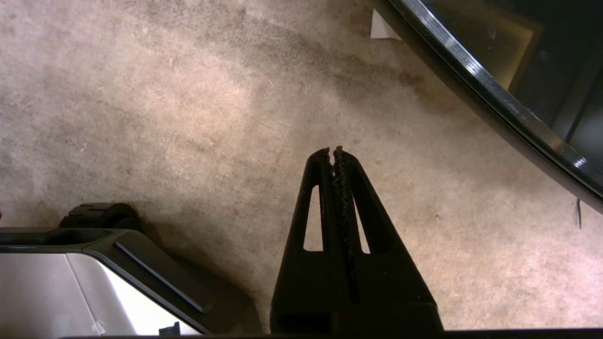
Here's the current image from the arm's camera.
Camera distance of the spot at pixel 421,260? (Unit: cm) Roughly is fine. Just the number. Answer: 54
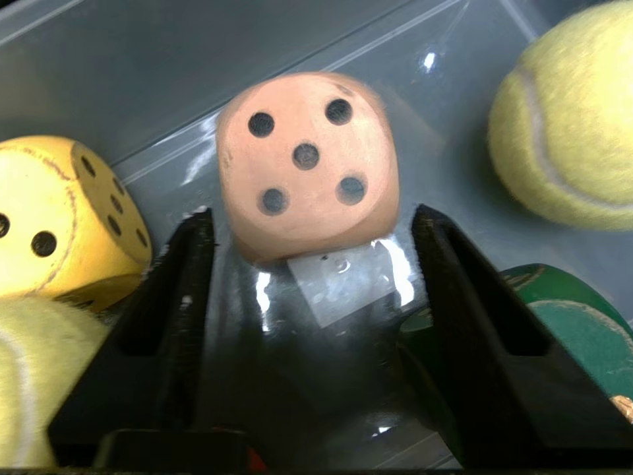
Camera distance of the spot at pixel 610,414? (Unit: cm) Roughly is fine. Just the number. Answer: 8
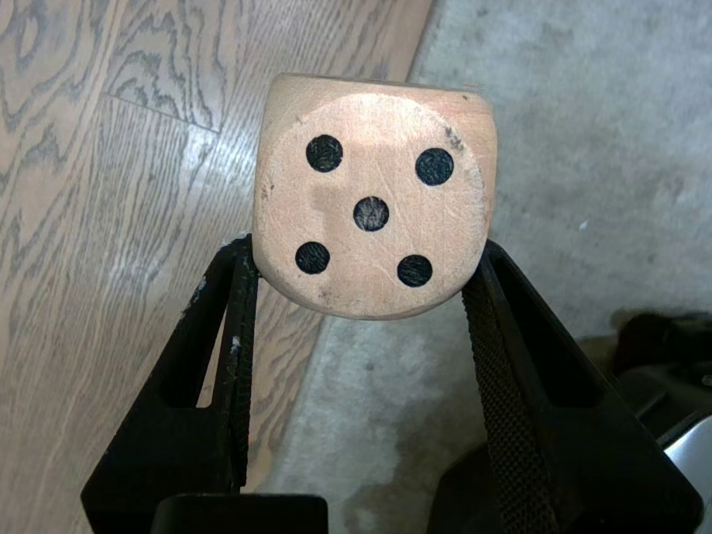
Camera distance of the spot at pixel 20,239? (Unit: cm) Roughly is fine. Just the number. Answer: 52
